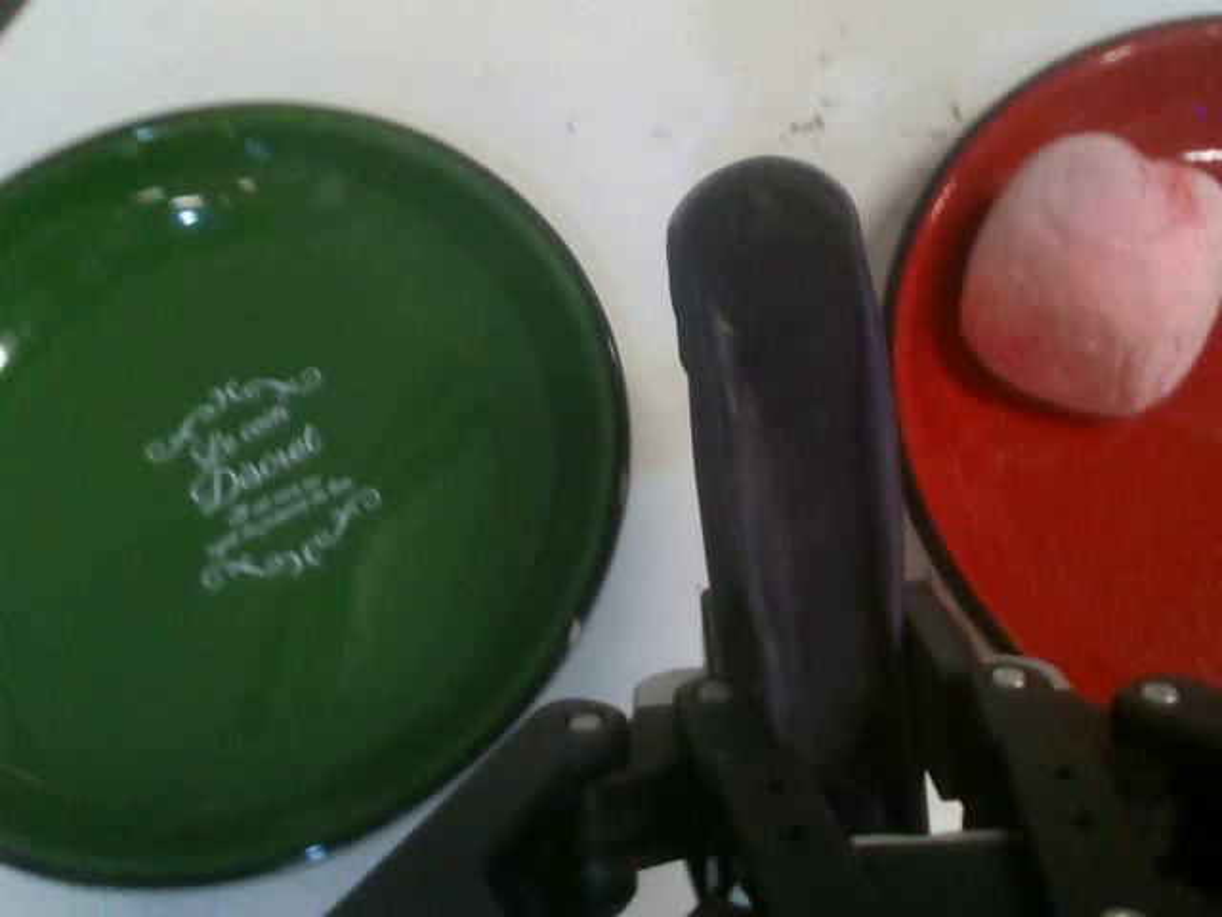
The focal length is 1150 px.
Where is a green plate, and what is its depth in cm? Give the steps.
Location: (316, 430)
Edge pixels: (313, 109), (313, 858)
Apparent size = 858 − 109 = 749 px
Physical size ≈ 20.9 cm
Depth = focal length × physical size / apparent size = 1150 × 20.9 / 749 = 32.1 cm
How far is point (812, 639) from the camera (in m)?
0.159
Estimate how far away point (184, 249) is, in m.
0.354
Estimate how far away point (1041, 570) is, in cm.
32.2
